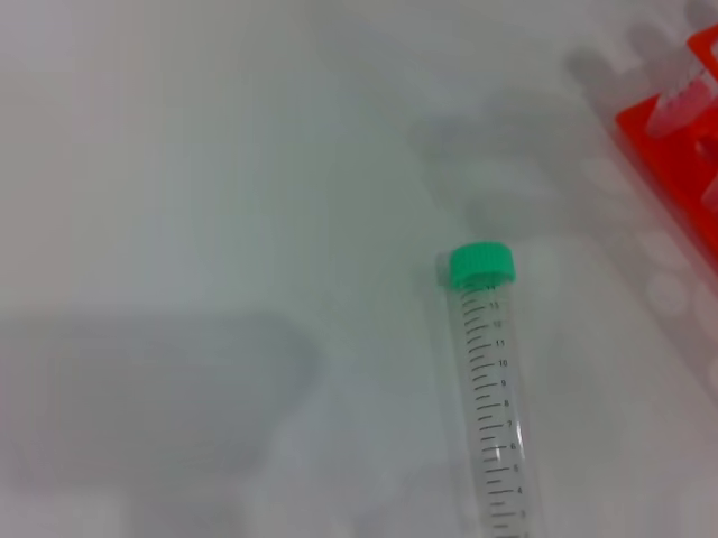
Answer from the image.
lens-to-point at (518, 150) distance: 266 millimeters
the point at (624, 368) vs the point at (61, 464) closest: the point at (61, 464)
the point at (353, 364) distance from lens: 220 millimeters
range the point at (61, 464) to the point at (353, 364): 89 millimeters
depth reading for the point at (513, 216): 254 millimeters
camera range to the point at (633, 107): 274 millimeters
